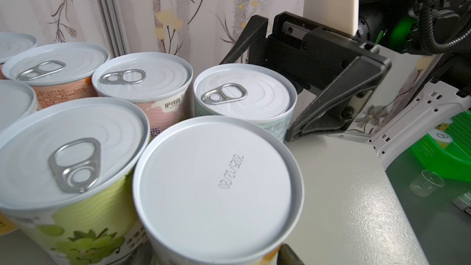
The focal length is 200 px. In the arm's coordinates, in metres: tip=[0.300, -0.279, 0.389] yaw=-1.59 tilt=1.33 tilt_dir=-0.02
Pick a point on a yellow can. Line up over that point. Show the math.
Yellow can: pixel (215, 181)
Spot straight below the gripper: (212, 250)
Error right in the image ≈ 0.001 m
Error up in the image ≈ 0.014 m
Image right, in the arm's axes = (cos(yaw), sin(yaw)) = (cos(-1.59), sin(-1.59)) = (-0.019, -1.000)
Image up, in the arm's axes = (-sin(yaw), cos(yaw)) = (1.000, -0.019)
Move = error right × image right + error up × image up = 0.001 × (-0.019, -1.000) + 0.014 × (1.000, -0.019) = (0.014, -0.001) m
Target = tip + move = (0.300, -0.279) + (0.014, -0.001) = (0.314, -0.280) m
Distance to move = √(0.014² + (-0.001)²) = 0.014 m
Lined up already (within 0.02 m)? 0.014 < 0.02, so yes
